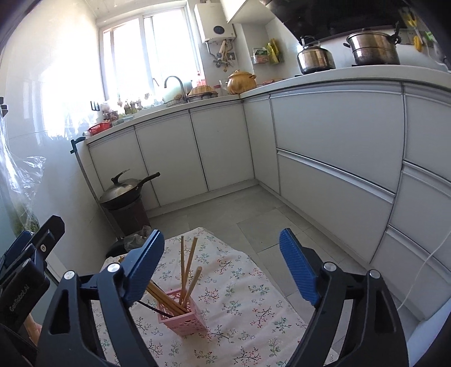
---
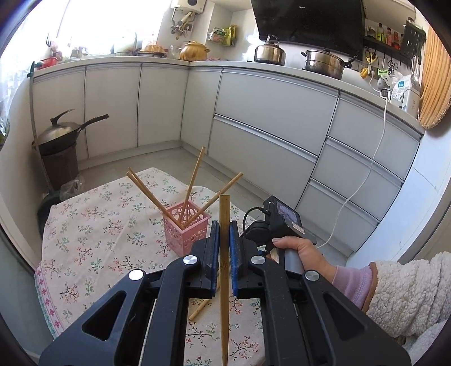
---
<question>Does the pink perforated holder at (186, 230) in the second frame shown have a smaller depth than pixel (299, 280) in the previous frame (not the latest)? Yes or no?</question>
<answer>No</answer>
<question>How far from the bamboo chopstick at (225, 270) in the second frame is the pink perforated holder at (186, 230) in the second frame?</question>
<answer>21.0 cm</answer>
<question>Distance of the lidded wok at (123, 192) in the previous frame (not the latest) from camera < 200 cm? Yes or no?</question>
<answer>Yes</answer>
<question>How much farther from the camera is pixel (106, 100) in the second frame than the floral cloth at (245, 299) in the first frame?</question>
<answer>48.0 cm</answer>
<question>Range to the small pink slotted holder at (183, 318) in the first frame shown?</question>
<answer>25.9 cm</answer>
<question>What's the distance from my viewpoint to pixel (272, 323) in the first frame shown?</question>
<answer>28.7 cm</answer>
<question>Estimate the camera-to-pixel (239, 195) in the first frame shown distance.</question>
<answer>143.0 cm</answer>
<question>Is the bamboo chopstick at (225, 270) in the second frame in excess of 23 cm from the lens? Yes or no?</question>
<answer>No</answer>
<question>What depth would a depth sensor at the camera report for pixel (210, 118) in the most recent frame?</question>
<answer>115.7 cm</answer>
